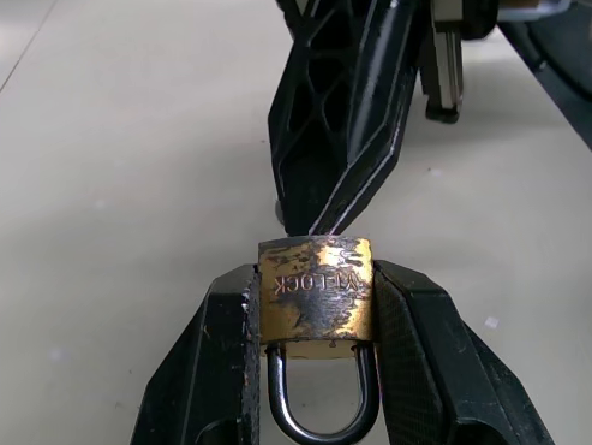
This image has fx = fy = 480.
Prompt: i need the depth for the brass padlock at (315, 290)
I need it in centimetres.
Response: 8.9cm.

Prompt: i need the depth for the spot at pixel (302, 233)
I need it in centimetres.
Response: 10.0cm.

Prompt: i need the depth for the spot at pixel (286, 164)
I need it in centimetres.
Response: 10.1cm.

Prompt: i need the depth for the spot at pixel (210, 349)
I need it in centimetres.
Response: 6.6cm.

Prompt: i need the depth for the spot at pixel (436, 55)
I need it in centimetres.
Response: 13.1cm.

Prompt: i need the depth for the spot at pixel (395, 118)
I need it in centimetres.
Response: 10.2cm.

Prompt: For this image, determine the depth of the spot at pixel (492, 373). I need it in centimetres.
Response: 6.6cm.

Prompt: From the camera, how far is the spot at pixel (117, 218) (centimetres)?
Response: 24.2cm.

